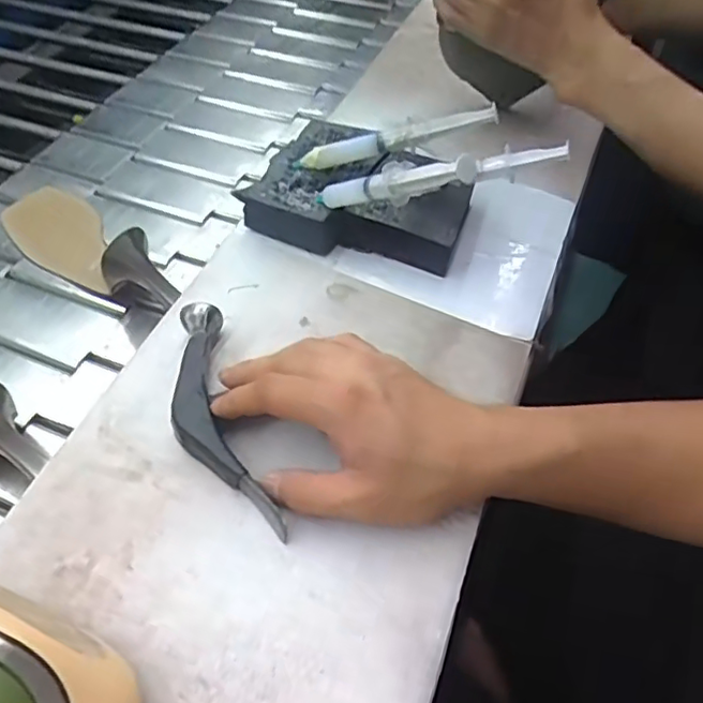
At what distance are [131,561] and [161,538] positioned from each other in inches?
0.75

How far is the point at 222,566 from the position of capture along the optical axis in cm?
35.4

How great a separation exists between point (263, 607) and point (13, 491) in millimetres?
220

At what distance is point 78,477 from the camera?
38.6 centimetres

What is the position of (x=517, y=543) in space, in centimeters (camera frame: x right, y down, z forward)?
(14.0, 16.3, 55.2)

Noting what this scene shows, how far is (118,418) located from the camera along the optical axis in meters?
0.413

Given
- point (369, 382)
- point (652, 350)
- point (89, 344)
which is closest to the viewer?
point (369, 382)

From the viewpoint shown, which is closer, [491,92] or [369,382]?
[369,382]

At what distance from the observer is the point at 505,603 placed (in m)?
0.535

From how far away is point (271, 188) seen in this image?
0.510 m

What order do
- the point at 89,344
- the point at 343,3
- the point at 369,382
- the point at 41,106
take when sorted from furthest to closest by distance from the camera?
the point at 343,3 → the point at 41,106 → the point at 89,344 → the point at 369,382

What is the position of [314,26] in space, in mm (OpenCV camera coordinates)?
(-54, -474, 948)

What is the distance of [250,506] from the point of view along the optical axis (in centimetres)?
37.5

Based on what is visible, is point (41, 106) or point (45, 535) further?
point (41, 106)

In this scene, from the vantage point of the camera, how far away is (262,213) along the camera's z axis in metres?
0.500

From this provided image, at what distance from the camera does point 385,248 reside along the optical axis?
19.48 inches

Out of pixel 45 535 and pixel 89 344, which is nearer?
pixel 45 535

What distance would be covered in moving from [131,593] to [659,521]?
288mm

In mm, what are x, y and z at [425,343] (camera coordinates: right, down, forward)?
(51, -6, 447)

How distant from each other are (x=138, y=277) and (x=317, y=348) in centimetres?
20.0

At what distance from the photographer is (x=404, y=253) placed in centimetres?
49.2

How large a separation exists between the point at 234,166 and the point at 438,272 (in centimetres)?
29.3

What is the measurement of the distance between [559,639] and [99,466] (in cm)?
37.5
